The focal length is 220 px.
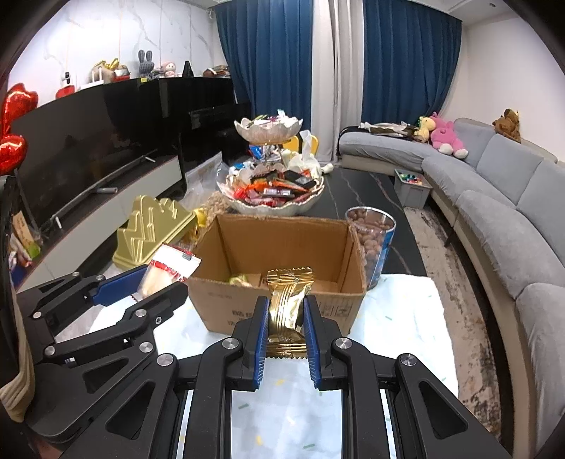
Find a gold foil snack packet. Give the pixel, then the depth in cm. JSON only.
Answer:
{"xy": [287, 307], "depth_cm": 11.2}

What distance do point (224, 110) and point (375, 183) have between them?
5.528ft

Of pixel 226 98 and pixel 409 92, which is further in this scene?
pixel 226 98

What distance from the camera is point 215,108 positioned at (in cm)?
161.9

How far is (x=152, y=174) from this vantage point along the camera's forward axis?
1279 millimetres

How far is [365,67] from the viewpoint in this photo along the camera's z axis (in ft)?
5.63

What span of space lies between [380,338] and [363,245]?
0.17 metres

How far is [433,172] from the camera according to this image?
4.099 ft

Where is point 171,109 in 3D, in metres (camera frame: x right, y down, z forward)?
(-0.990, -1.153, 1.438)

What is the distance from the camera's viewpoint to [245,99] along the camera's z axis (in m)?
2.25

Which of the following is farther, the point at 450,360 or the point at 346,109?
the point at 346,109

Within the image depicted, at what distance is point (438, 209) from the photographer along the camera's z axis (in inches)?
58.02

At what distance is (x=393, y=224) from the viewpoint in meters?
0.37

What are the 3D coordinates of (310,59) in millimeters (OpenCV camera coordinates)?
(276, -2024, 1752)

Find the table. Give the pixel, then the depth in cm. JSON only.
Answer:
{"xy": [399, 318], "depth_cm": 35.1}

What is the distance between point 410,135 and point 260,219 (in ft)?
6.93

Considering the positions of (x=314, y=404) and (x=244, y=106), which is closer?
(x=314, y=404)

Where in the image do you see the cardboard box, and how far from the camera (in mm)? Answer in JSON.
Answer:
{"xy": [212, 297], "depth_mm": 264}

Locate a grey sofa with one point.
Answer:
(494, 198)

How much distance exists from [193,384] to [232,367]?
1.7 centimetres

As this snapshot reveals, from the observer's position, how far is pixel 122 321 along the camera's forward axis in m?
0.09
